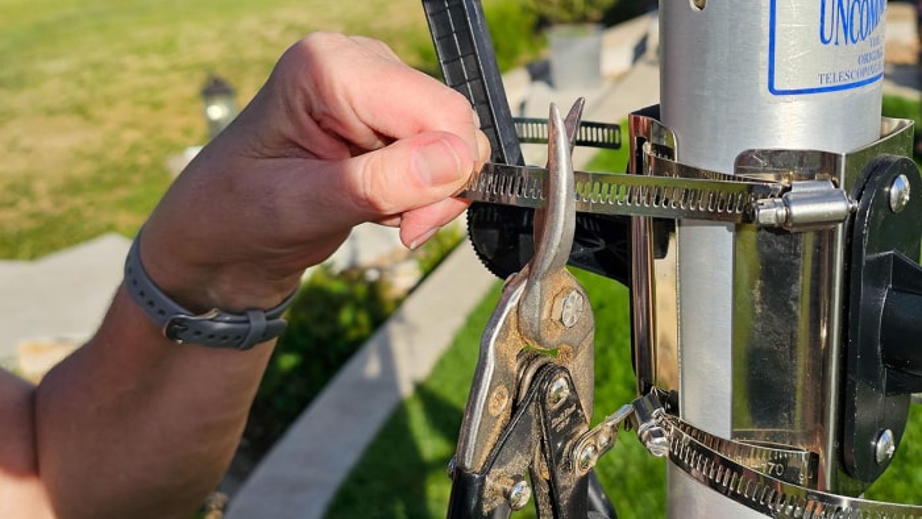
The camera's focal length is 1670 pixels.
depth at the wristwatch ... 26.9in
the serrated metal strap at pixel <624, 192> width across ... 0.5in
